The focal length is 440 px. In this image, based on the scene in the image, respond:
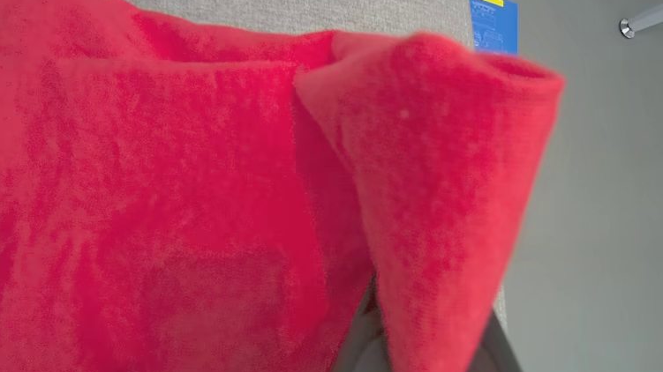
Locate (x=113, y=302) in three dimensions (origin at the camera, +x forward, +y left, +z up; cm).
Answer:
(15.3, 7.1, -3.9)

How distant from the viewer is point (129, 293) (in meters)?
0.154

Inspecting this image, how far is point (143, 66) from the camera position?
15.4 cm

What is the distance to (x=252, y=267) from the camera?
14.9cm

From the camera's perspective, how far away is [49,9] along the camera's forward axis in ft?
0.516

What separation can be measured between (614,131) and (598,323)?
40.8cm

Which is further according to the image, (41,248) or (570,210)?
(570,210)

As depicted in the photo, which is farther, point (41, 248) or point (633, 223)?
point (633, 223)

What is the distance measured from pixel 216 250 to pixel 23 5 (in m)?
0.101

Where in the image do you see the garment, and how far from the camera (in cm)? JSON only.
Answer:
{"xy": [109, 243], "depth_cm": 15.4}

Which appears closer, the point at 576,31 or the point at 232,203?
the point at 232,203

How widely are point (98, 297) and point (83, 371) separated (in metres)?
0.024

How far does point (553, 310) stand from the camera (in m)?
0.751

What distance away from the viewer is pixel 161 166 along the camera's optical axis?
15.3 centimetres

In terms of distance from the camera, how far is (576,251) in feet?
2.559

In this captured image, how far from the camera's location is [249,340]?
0.476ft

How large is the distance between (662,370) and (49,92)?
1.079 meters

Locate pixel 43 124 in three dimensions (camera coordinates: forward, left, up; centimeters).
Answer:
(15.3, 9.0, 1.9)
